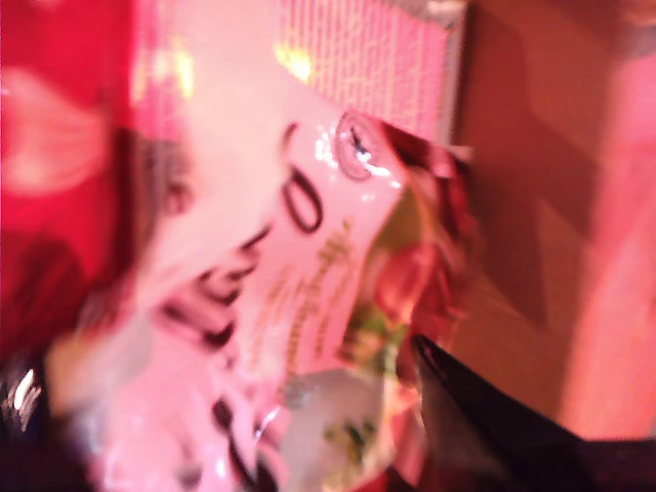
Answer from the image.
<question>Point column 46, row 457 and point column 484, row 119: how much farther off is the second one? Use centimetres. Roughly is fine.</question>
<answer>10 centimetres</answer>
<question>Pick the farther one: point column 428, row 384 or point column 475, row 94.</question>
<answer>point column 475, row 94</answer>
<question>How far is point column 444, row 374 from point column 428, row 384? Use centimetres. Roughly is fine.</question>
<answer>1 centimetre</answer>
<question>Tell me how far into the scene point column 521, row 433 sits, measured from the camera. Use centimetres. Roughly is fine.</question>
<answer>8 centimetres</answer>
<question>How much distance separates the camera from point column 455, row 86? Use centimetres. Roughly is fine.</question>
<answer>16 centimetres</answer>
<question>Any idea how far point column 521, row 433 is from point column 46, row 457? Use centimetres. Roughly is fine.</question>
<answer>7 centimetres</answer>
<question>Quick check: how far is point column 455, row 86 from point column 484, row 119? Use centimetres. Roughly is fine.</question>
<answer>2 centimetres</answer>
